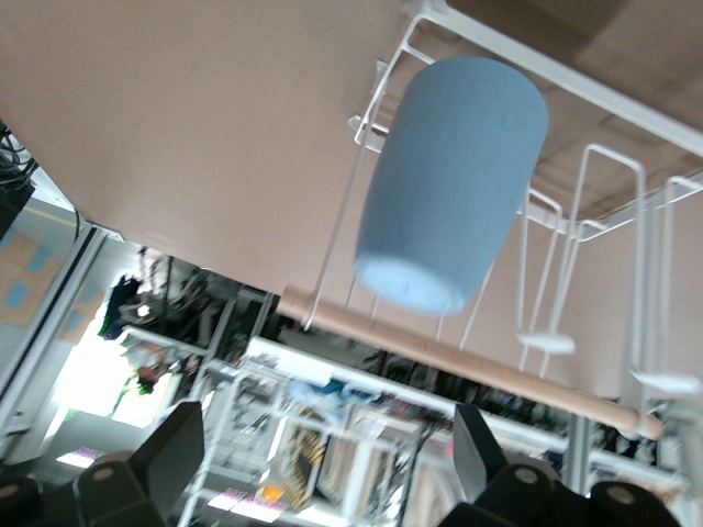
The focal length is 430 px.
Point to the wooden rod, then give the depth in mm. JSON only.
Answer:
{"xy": [460, 357], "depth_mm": 241}

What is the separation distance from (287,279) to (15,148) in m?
0.452

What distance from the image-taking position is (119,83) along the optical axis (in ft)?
1.276

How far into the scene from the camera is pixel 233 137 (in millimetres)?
419

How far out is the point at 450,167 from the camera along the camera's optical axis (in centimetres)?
17.6

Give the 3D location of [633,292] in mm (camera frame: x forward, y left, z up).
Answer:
(297, -196, -17)

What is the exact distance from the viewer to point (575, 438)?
1.004 meters

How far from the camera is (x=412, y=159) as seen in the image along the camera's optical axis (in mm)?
184

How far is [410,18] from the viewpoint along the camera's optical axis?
24.9 cm

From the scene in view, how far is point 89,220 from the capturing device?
80.7 centimetres

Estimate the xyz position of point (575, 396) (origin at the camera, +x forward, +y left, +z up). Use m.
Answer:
(0.255, -0.133, -0.078)

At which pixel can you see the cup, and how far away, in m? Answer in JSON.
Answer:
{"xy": [449, 187], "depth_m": 0.174}

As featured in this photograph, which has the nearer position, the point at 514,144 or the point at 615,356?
the point at 514,144

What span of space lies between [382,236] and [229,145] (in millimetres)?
315

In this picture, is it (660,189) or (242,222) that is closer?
(660,189)

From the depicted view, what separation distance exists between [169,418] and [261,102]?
0.292 metres

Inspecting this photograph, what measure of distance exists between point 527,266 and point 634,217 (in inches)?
6.37

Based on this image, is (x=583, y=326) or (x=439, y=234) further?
(x=583, y=326)

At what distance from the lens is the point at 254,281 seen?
888mm
